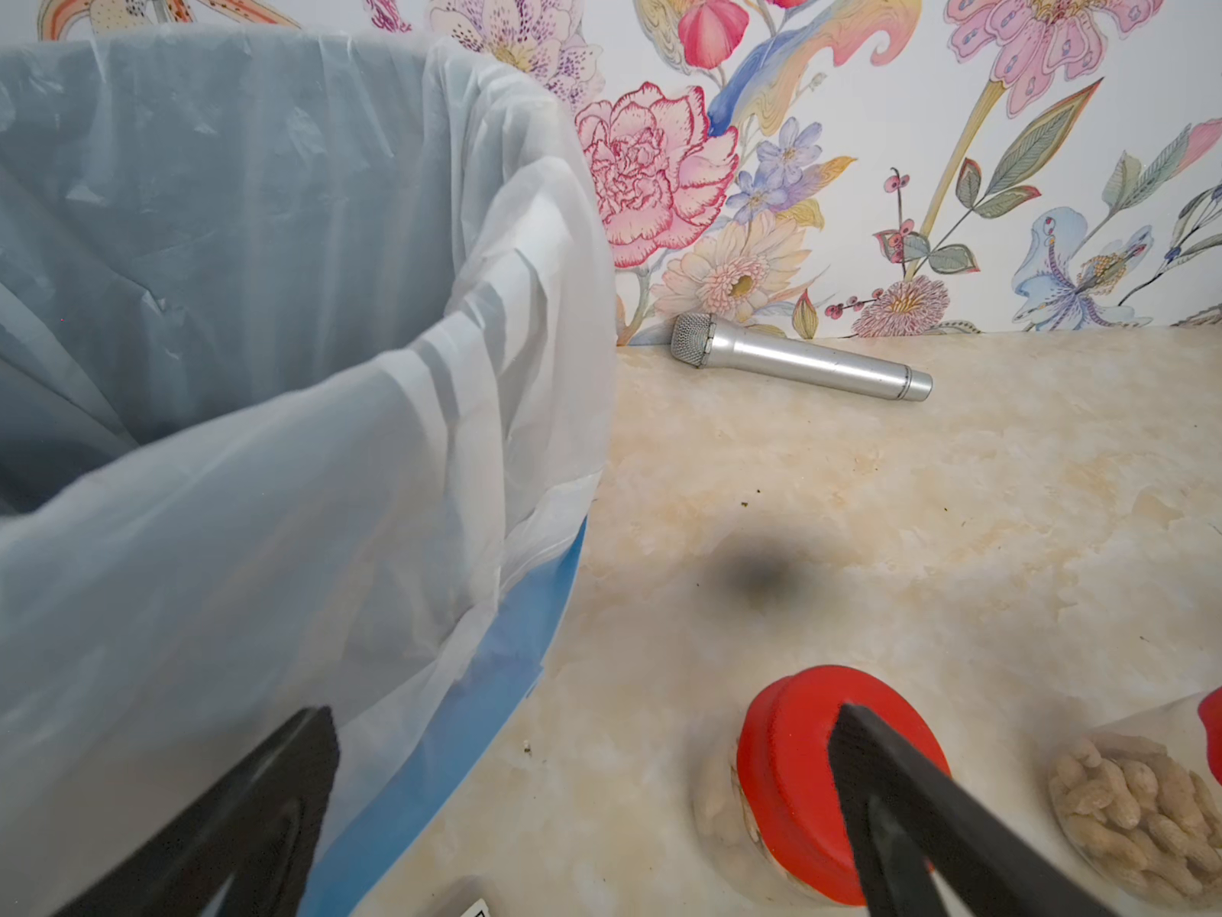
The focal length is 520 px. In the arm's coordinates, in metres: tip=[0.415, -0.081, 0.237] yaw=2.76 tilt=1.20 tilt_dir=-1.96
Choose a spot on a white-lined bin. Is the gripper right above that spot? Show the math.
White-lined bin: pixel (493, 318)
Spot straight below the gripper: (569, 863)
Error right in the picture ≈ -0.021 m
Error up in the picture ≈ 0.066 m
Picture right, in the arm's axes = (cos(yaw), sin(yaw)) = (cos(2.76), sin(2.76)) = (-0.928, 0.372)
Picture up, in the arm's axes = (-sin(yaw), cos(yaw)) = (-0.372, -0.928)
Move = error right * picture right + error up * picture up = -0.021 * (-0.928, 0.372) + 0.066 * (-0.372, -0.928) = (-0.005, -0.069) m
Goal = tip + move = (0.415, -0.081) + (-0.005, -0.069) = (0.410, -0.150) m
Length of the move = sqrt((-0.005)^2 + (-0.069)^2) = 0.069 m
Lined up (within 0.02 m)? 0.069 >= 0.02, so no
